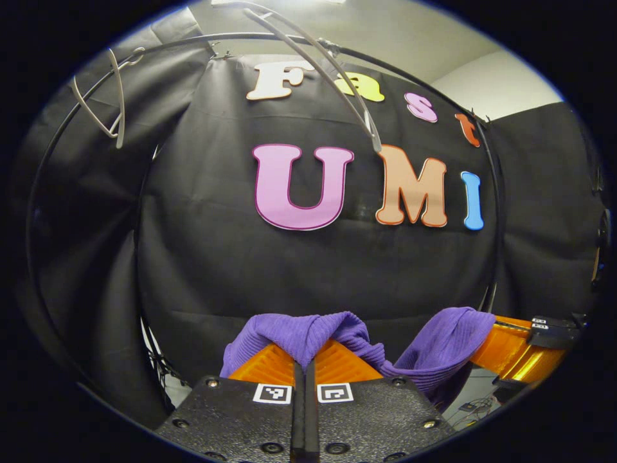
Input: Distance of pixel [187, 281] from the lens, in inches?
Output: Estimated at 17.7 in.
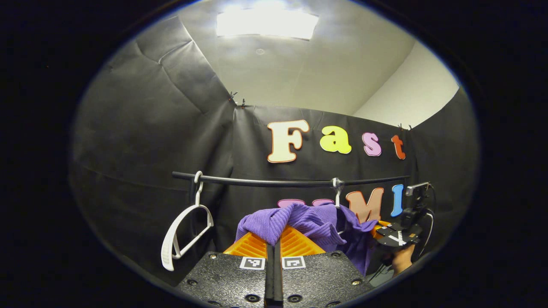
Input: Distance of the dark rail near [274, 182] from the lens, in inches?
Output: Estimated at 11.6 in.
